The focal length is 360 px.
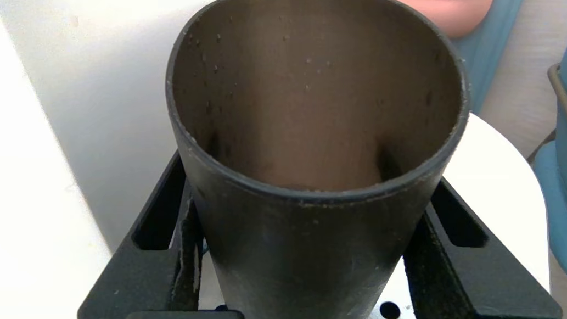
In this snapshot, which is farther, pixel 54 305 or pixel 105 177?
pixel 54 305

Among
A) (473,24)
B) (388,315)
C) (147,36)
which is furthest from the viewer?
(473,24)

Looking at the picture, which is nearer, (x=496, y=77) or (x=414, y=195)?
(x=414, y=195)

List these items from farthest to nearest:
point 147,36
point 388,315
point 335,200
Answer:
point 388,315 → point 147,36 → point 335,200

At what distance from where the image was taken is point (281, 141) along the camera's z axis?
0.478 feet

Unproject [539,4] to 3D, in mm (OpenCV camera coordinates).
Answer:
(593, -359, 862)

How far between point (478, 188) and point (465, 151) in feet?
0.156

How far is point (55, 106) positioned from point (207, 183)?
55mm

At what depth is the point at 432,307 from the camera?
3.60 inches

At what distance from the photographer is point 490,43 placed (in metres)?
0.945

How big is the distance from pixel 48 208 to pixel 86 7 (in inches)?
2.58

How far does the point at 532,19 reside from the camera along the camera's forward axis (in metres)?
0.887

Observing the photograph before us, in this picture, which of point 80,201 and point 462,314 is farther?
point 80,201

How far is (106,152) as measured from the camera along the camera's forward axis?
0.369 ft

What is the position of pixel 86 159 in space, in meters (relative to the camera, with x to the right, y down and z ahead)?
(-0.061, 0.000, 0.108)

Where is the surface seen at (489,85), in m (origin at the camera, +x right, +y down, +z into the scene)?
(0.562, -0.203, 1.011)

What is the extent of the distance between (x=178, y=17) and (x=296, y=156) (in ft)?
0.228

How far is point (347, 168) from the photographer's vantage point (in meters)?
0.146

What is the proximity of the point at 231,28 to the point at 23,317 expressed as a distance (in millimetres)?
161

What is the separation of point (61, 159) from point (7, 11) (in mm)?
42

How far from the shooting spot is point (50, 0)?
85mm

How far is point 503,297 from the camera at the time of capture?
3.00 inches

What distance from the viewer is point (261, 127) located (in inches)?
5.43
